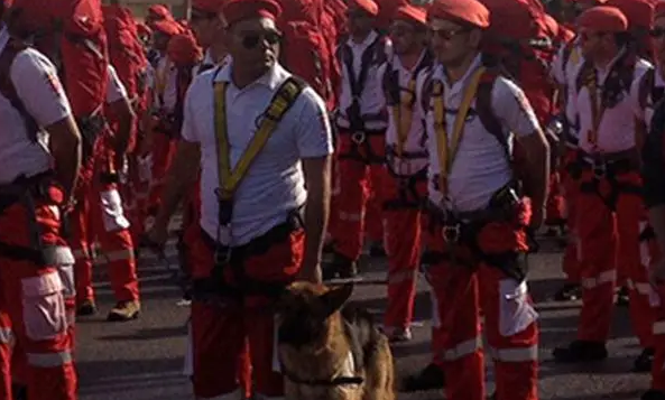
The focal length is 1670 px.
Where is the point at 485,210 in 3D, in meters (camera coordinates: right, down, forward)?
(0.76, 0.05, 8.45)

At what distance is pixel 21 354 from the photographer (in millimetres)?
9478

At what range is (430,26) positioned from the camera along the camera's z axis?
8635mm

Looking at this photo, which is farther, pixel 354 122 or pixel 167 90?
pixel 167 90

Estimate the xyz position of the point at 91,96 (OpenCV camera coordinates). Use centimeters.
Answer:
(-127, -54, 872)

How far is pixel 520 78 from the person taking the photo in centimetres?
981

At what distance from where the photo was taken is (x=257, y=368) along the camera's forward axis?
773 cm

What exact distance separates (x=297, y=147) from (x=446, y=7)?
1.33 meters

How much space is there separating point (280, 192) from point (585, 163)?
152 inches

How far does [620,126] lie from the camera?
35.9 ft

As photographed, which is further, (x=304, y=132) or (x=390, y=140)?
(x=390, y=140)

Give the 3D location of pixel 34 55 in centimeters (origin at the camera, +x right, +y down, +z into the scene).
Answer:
(-141, -68, 782)

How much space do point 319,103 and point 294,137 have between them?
19 centimetres

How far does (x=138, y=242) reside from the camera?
18515mm

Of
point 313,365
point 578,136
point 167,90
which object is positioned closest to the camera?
point 313,365

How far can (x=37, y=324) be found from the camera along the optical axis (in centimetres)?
780

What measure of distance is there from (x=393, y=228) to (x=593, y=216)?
1.40m

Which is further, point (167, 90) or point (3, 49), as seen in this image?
point (167, 90)

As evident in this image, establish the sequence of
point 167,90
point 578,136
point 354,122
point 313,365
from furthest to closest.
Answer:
point 167,90, point 354,122, point 578,136, point 313,365

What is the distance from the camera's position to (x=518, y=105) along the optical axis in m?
8.40

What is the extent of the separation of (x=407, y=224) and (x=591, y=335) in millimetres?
1444

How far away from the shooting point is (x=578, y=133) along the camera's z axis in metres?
11.4

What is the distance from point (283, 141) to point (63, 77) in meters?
1.54
